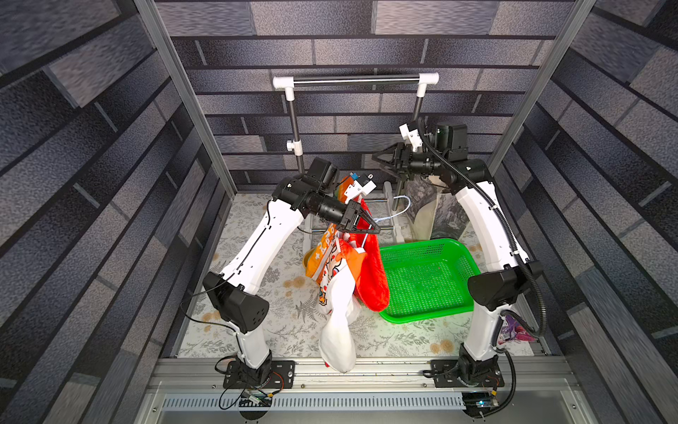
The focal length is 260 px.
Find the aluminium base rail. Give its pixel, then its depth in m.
(402, 390), 0.747 m
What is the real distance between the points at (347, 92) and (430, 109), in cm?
32.2
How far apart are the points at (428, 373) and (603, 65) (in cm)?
95.8
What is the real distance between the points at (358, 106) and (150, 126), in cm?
66.8
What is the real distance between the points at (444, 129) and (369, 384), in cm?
72.0
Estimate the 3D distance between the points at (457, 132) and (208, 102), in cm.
85.3
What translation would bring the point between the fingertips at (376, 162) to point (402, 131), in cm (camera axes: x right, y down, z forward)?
6.5, -7.5, -3.1
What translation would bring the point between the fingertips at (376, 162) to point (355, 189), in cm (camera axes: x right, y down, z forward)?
-6.3, 8.6, -8.3
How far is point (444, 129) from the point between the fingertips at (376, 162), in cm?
19.7
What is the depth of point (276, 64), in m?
0.840
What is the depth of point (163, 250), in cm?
79.3
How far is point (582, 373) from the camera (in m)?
0.728
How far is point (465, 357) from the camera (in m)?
0.675
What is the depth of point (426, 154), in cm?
63.7
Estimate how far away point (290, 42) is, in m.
0.795
